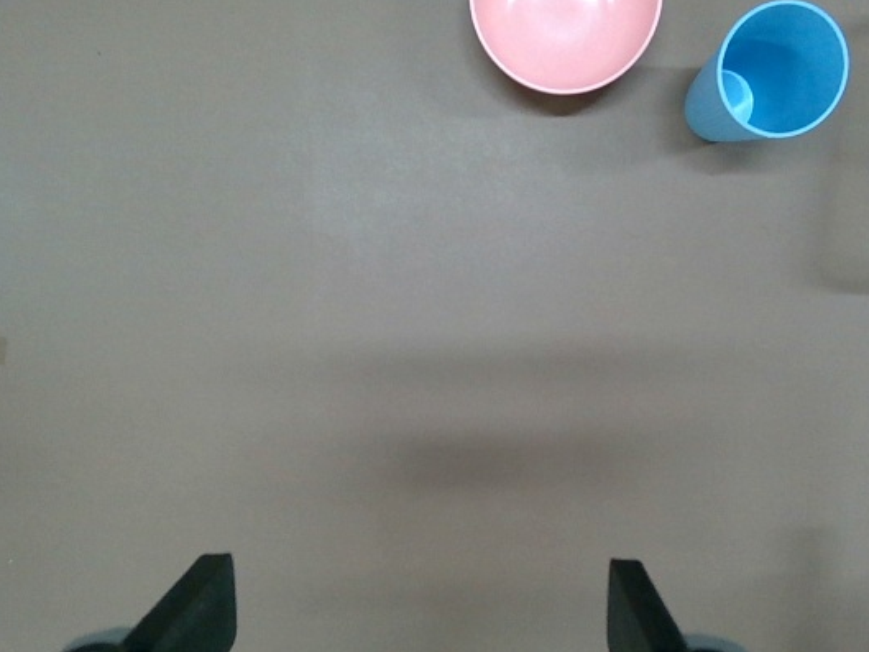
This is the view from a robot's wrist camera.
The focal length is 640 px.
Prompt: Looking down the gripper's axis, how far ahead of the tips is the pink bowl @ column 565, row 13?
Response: About 0.345 m, forward only.

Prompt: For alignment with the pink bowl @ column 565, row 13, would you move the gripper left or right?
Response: Going by the photo, right.

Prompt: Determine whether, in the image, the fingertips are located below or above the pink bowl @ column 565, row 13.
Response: In the image, the fingertips are below the pink bowl @ column 565, row 13.

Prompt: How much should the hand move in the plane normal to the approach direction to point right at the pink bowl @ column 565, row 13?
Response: Go 0.087 m right and 0.268 m up.

